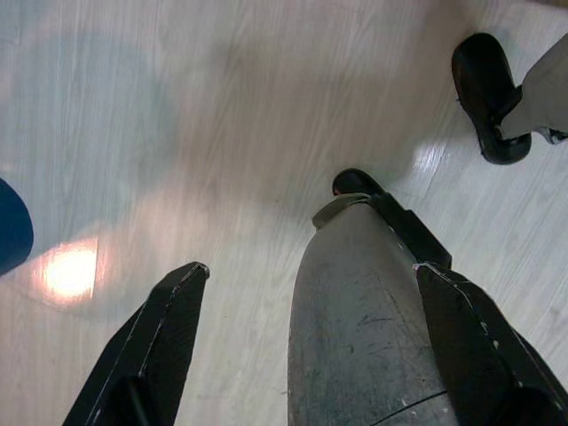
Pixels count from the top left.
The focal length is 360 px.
Judging by eye, the pale floor near column 177, row 107 is 23.9 inches from the camera.
The straight-line distance between the surface at column 509, row 398 and the pale floor near column 177, row 107 is 24.5 inches.
From where the picture was taken, the surface at column 255, row 373 is about 28.8 inches away.
